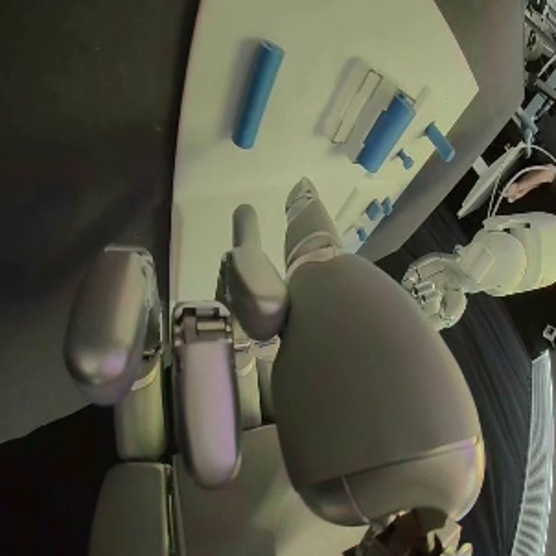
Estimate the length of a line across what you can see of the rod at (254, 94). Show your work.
Physical size ≈ 5.0 cm
Edge pixels: (238, 145), (272, 42)
Size in the image = √((272 − 238)² + (145 − 42)²) = 108 px
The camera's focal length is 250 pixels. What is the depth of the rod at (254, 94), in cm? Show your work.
Depth = focal length × physical size ÷ size in the image = 250 × 5.0 ÷ 108 = 11.6 cm
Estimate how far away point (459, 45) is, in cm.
18.2
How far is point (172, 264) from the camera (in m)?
0.197
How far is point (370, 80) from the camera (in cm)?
15.2
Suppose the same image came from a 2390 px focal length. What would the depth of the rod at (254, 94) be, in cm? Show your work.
Depth = focal length × physical size ÷ size in the image = 2390 × 5.0 ÷ 108 = 110.6 cm
